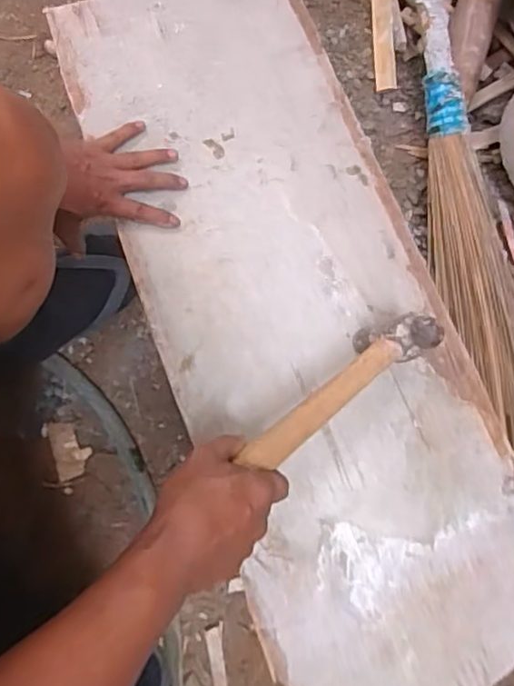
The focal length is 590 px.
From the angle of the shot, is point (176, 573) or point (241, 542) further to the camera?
point (241, 542)

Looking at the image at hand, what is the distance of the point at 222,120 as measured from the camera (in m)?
0.64

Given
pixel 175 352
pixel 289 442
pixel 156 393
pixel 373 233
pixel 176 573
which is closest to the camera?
pixel 176 573

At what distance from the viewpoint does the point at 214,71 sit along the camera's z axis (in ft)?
2.09

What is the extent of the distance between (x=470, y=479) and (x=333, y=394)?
22.3 cm

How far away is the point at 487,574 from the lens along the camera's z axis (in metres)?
0.71

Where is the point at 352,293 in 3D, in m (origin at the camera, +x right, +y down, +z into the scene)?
(0.103, -0.067, 0.678)

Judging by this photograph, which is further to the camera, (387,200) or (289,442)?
(387,200)

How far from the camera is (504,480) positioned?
28.66 inches

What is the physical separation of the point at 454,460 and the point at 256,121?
421 mm

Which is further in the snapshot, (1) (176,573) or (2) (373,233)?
(2) (373,233)

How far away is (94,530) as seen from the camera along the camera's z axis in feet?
2.55

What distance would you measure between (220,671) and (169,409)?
0.911 feet

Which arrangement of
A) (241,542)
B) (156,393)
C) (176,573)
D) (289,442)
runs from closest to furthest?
(176,573) < (241,542) < (289,442) < (156,393)

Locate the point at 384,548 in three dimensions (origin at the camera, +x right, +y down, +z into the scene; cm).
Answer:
(11.9, 17.8, 68.1)

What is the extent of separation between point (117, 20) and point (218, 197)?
9.57 inches

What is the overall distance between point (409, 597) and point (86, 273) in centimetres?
46.7

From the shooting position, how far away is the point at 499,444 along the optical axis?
72.9 cm

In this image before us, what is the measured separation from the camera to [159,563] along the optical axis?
1.433 feet

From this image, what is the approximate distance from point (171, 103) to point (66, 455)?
0.45 m

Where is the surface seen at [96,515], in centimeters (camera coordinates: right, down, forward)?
(-19.6, 18.3, 78.2)

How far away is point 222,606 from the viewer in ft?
2.64

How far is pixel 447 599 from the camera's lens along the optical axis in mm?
699
